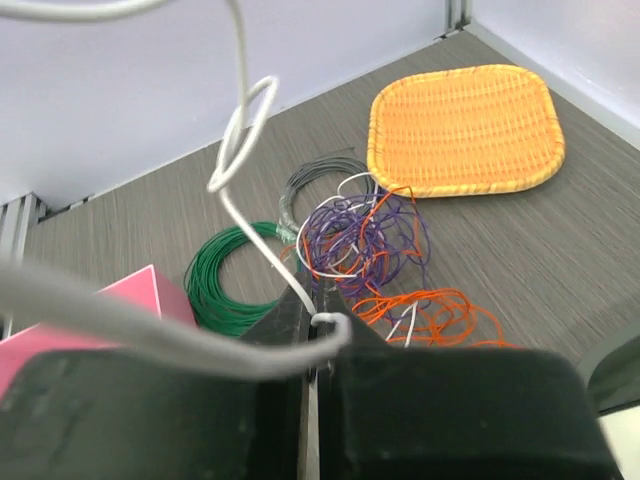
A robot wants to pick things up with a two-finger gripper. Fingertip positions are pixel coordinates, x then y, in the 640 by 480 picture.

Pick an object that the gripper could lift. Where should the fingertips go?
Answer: [[232, 237], [258, 220]]

